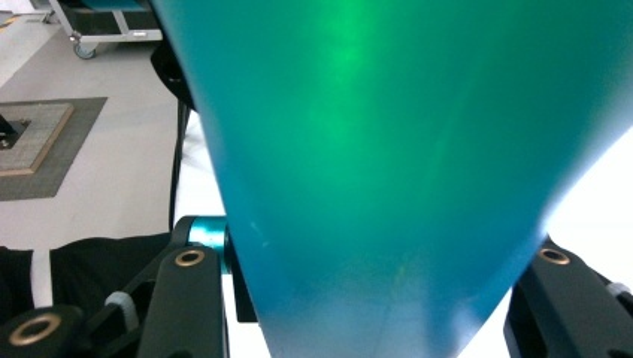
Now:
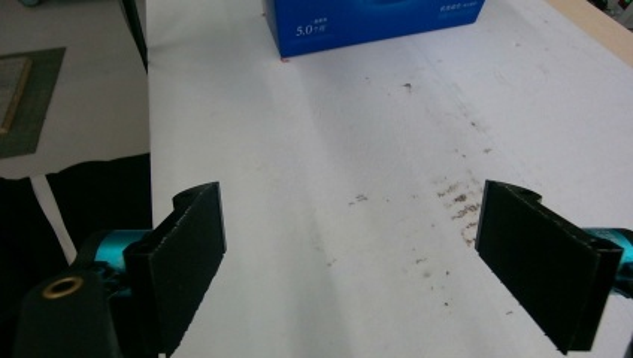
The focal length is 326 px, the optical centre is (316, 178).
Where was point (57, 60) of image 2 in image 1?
[97, 108]
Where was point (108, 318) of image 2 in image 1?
on the gripper
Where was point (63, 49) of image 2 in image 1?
[105, 99]
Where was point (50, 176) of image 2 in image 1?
[53, 251]
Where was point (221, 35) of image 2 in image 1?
hidden
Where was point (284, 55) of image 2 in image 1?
hidden
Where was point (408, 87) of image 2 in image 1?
hidden
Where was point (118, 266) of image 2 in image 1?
on the gripper
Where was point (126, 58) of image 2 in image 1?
[160, 112]
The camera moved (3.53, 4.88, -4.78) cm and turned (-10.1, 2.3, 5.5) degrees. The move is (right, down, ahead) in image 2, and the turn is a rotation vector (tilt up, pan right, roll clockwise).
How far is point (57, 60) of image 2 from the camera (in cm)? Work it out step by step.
Match in image 1: (97, 108)
Lens distortion: small
Corrected for the turn = (97, 108) rotated by (10.1, -2.3, -5.5) degrees = (56, 66)
Shift in y = 66 - 60 = 6 px, too small to triangulate
Depth by eye: about 141.1 cm
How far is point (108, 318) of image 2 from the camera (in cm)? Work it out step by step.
Match in image 1: it moves with the camera, so can't triangulate
Depth by eye: about 5.0 cm
